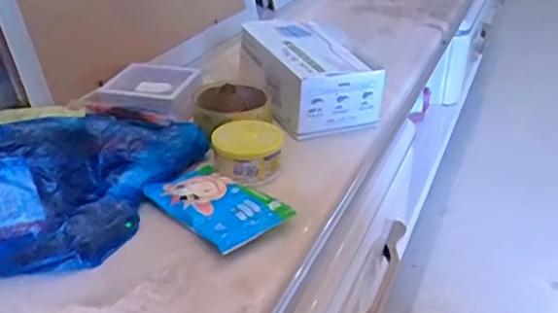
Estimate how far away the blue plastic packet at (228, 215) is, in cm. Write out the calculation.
Endpoints: (144, 188), (295, 213)
True size ≈ 13.1 cm
Apparent size = √((295 - 144)² + (213 - 188)²) = 153 px
Focal length ≈ 580 px
Depth = focal length × true size / apparent size = 580 × 13.1 / 153 = 49.7 cm
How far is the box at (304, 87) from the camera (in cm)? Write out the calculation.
Endpoints: (240, 75), (385, 75)
True size ≈ 16.5 cm
Apparent size = 385 - 240 = 145 px
Depth = focal length × true size / apparent size = 580 × 16.5 / 145 = 66.0 cm
